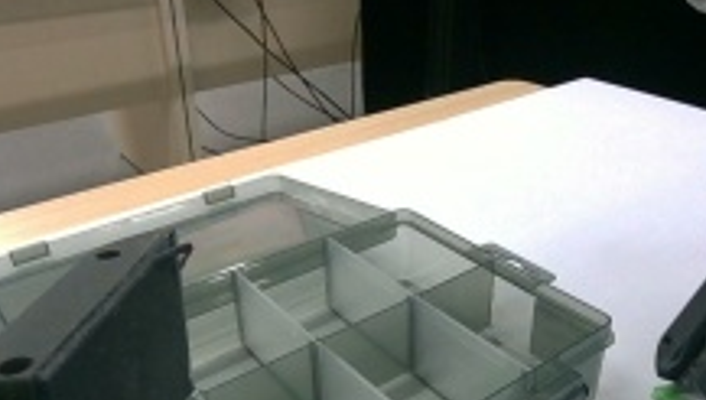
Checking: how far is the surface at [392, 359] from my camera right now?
0.29 meters, roughly.
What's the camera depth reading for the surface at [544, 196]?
0.47 meters, roughly.
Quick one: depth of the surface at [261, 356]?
Its depth is about 0.31 meters.
